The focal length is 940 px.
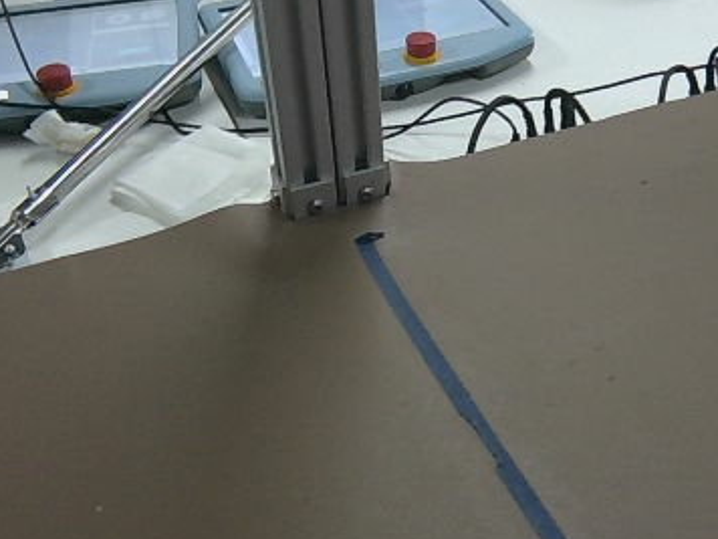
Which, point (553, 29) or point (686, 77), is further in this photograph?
point (553, 29)

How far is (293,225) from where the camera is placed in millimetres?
569

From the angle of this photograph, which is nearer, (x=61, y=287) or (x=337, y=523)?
(x=337, y=523)

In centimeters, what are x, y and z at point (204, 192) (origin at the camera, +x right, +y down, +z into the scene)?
(-12.1, -6.1, 75.8)

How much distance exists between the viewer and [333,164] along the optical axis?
1.816 feet

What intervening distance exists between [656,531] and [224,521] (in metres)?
0.185

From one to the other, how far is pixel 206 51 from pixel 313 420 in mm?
503

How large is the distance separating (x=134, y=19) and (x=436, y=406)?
0.669 meters

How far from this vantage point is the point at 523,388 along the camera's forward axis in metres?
0.459

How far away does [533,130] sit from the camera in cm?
72.9

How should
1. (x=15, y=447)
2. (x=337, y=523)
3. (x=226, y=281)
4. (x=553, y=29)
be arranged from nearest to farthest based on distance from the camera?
(x=337, y=523), (x=15, y=447), (x=226, y=281), (x=553, y=29)

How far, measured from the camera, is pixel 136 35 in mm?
948

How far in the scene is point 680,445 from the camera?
42.4 centimetres

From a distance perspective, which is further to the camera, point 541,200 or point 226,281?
point 541,200

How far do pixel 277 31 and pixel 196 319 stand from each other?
15.8 centimetres

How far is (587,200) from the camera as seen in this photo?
0.576 metres

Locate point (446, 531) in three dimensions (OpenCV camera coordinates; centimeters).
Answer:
(3.7, 11.2, 39.9)

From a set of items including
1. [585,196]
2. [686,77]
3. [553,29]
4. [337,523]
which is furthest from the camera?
[553,29]

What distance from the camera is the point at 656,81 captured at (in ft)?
2.877

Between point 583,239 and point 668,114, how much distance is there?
0.163 metres

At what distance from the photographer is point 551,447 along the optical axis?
429mm

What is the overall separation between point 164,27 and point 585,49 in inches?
16.82

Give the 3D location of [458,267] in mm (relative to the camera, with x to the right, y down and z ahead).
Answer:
(57, -1, 533)
